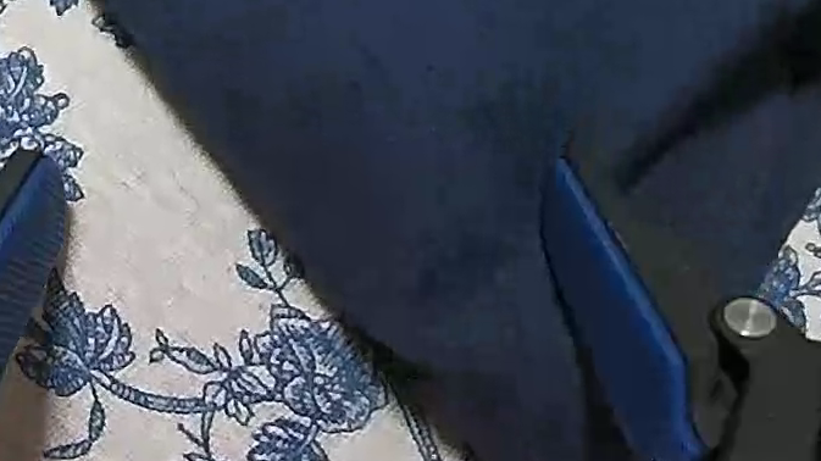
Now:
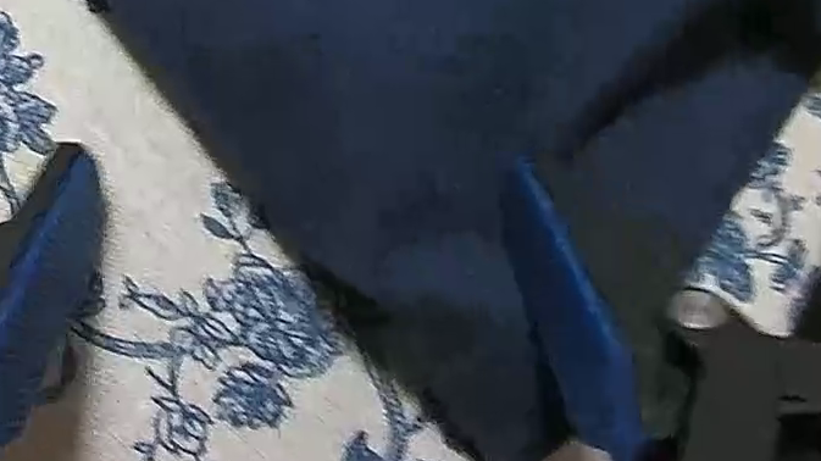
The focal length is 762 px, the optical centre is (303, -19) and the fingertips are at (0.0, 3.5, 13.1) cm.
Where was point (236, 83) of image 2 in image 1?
[269, 123]
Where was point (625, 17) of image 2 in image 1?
[680, 49]
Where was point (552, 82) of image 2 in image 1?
[599, 111]
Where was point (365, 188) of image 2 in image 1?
[406, 231]
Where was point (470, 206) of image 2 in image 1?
[515, 245]
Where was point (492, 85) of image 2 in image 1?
[536, 117]
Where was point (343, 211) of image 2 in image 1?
[383, 257]
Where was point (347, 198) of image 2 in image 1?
[387, 242]
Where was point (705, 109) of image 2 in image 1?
[761, 138]
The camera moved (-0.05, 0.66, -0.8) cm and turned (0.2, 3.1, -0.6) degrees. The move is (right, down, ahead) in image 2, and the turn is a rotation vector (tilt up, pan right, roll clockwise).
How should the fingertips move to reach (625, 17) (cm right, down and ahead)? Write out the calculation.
Match in image 1: (680, 49)
Lens distortion: too large to triangulate
Estimated depth ≈ 13.9 cm
Right of the camera ≈ 6.3 cm
Down from the camera ≈ 0.7 cm
Offset = (right, down, depth) - fingertips = (6.3, 0.7, 13.9) - (0.0, 3.5, 13.1) = (6.3, -2.8, 0.8) cm
Between the fingers? no
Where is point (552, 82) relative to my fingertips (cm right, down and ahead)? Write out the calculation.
Match in image 1: (599, 111)
Lens distortion: too large to triangulate
Estimated depth ≈ 13.2 cm
Right of the camera ≈ 4.5 cm
Down from the camera ≈ 1.8 cm
Offset = (right, down, depth) - fingertips = (4.5, 1.8, 13.2) - (0.0, 3.5, 13.1) = (4.5, -1.7, 0.1) cm
Between the fingers? maybe
